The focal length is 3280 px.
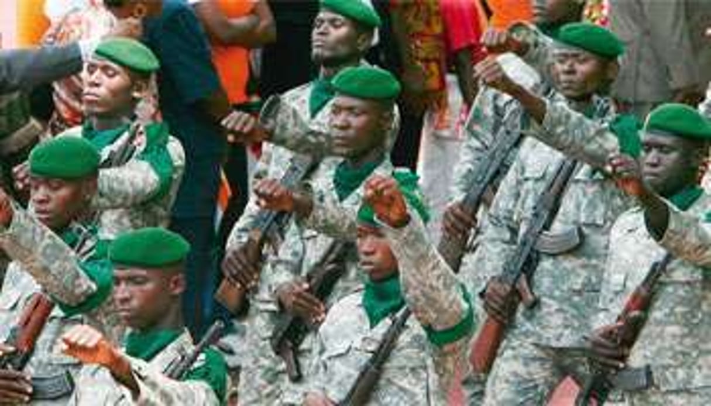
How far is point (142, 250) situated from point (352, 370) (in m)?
0.89

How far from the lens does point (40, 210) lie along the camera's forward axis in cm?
1261

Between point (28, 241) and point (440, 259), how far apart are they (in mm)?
1559

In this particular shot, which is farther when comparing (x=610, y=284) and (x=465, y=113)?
(x=465, y=113)

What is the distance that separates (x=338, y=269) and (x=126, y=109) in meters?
1.21

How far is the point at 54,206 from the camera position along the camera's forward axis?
496 inches

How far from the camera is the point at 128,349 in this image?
11.7 meters

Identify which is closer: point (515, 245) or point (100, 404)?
point (100, 404)

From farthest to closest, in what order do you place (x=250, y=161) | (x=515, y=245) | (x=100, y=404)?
1. (x=250, y=161)
2. (x=515, y=245)
3. (x=100, y=404)

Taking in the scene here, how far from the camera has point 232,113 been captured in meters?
13.7

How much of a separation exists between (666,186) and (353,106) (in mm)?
1393

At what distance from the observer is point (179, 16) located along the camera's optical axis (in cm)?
1557

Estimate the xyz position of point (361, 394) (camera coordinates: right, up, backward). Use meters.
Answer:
(0.02, -0.70, -11.95)

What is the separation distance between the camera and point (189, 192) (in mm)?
15586

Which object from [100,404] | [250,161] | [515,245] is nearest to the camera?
[100,404]

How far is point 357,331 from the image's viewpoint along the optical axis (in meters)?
12.0

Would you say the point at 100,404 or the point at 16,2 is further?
the point at 16,2

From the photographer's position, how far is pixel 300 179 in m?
13.7

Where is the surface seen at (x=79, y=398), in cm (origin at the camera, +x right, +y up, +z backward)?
(-99, -70, -1178)

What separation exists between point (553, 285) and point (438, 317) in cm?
209

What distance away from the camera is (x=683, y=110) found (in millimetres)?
12781

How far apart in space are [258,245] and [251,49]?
9.52ft

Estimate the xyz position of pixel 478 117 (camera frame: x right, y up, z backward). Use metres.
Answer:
(0.55, 0.38, -14.64)
